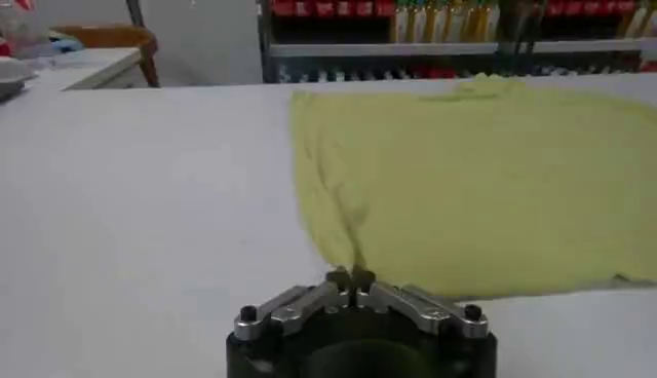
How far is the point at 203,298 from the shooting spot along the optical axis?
21.8cm

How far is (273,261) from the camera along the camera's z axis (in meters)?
0.247

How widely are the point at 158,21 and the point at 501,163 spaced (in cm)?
182.8

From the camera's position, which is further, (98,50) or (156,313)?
(98,50)

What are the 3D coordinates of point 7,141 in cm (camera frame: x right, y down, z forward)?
(-39.6, -6.4, 41.5)

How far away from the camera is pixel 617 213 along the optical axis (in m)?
0.296

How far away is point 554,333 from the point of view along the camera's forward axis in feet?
0.653

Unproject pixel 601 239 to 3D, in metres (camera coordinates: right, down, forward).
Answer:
(0.215, 0.037, 0.266)

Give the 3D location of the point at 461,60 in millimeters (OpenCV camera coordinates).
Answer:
(594, -600, 1518)

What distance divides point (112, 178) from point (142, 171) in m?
0.028

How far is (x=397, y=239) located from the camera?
26.6cm

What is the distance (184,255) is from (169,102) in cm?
37.0

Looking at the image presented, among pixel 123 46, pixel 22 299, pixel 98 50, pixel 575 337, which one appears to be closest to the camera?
pixel 575 337

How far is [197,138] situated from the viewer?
423 millimetres

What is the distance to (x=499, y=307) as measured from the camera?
0.702 feet

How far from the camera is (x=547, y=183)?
1.103 feet

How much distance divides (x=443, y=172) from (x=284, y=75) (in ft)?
4.054

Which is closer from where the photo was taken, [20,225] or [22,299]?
[22,299]

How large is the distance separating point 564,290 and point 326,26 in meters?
1.253

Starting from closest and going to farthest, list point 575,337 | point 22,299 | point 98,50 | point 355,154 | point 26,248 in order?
point 575,337
point 22,299
point 26,248
point 355,154
point 98,50

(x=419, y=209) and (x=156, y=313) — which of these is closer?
(x=156, y=313)

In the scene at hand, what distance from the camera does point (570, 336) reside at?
197 mm
